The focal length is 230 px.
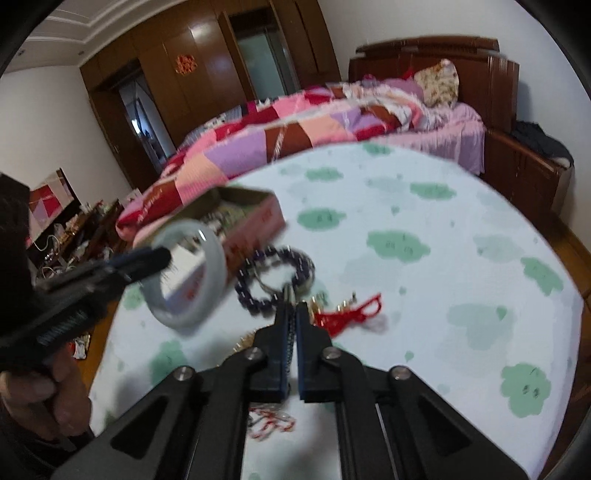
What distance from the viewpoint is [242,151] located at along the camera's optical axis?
80.6cm

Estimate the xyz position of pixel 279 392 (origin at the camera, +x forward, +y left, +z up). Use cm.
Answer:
(6.5, 0.3, -4.6)

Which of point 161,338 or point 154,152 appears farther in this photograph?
point 154,152

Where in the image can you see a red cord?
(351, 314)

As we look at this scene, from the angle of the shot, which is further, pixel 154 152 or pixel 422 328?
pixel 154 152

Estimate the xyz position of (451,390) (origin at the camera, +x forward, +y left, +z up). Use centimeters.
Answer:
(10.5, -11.4, -9.7)

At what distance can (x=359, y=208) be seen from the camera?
28.3 centimetres

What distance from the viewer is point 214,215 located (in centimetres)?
36.1

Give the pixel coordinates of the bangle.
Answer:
[207, 273]

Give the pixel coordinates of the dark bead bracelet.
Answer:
(273, 281)

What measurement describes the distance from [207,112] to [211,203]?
3043 mm

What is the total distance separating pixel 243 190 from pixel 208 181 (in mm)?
561

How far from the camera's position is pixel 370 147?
1.285ft

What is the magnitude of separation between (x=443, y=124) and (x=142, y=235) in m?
1.524

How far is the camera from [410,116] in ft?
2.653

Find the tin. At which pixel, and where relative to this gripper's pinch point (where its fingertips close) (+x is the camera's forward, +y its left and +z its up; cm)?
(259, 222), offset (14.2, 3.7, 7.3)

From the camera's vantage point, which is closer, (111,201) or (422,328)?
(422,328)

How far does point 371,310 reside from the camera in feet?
0.589

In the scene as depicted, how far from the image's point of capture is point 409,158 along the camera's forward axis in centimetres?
33.5

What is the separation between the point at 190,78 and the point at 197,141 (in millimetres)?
2266

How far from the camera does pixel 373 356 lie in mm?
150
